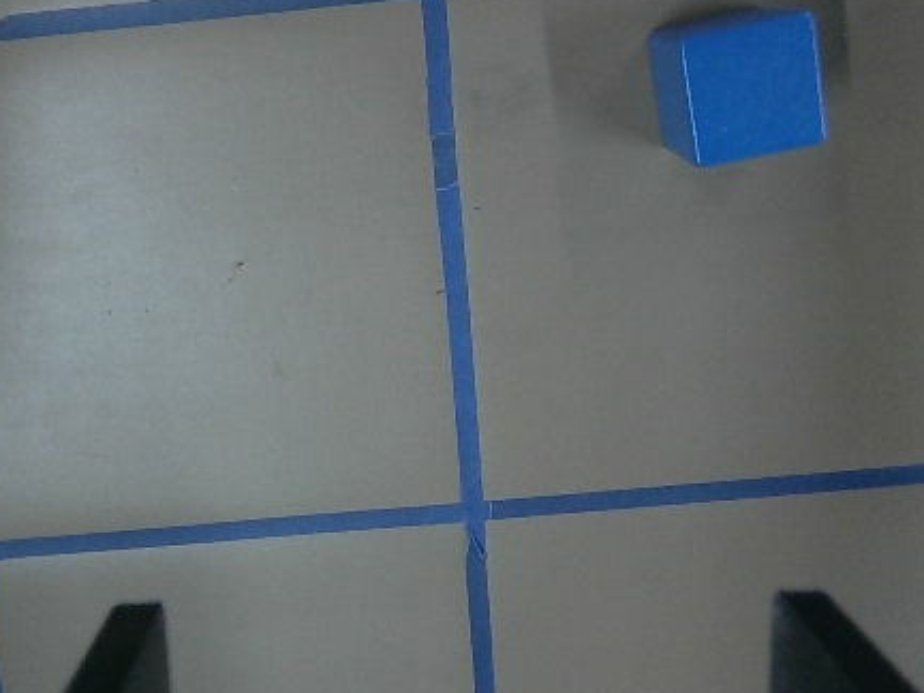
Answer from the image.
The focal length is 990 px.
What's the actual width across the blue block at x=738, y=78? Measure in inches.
2.4 in
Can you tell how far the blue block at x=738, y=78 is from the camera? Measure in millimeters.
362 mm
